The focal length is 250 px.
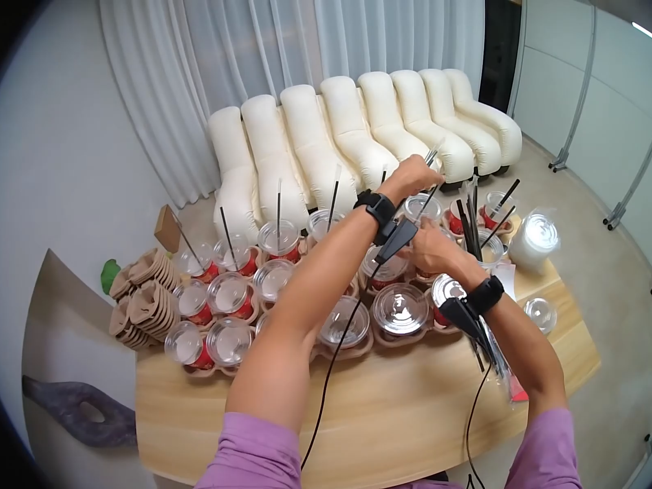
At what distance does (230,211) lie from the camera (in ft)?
4.269

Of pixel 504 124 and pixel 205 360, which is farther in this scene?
pixel 504 124

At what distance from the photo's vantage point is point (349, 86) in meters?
1.529

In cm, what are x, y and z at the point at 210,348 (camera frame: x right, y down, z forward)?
(-22.3, 19.5, 41.1)

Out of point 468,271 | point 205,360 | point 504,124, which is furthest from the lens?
point 504,124

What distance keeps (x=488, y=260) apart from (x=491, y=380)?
268mm

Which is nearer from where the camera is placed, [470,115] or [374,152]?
[374,152]

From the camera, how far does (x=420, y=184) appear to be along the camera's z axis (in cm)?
34.9

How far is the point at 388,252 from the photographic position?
1.053 ft

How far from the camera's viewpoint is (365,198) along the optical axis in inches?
12.29

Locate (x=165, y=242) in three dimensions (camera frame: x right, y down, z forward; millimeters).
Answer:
(-1132, -9, 1508)

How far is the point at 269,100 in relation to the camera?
1.560 meters

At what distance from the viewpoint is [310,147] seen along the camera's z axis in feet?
5.546

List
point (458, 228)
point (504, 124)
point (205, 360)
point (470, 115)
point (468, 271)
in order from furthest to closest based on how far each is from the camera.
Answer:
point (470, 115), point (504, 124), point (458, 228), point (205, 360), point (468, 271)

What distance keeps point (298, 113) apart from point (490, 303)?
173.8cm

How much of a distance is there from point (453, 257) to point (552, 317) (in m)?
0.375

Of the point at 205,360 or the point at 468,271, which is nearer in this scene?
the point at 468,271

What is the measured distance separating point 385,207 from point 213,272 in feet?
1.514

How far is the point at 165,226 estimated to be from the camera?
1.549 metres

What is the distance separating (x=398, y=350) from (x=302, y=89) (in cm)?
175.9

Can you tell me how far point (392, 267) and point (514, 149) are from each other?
1.764 meters

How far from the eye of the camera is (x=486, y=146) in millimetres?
1412

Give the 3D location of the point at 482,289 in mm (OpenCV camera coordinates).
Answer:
(205, 62, 282)
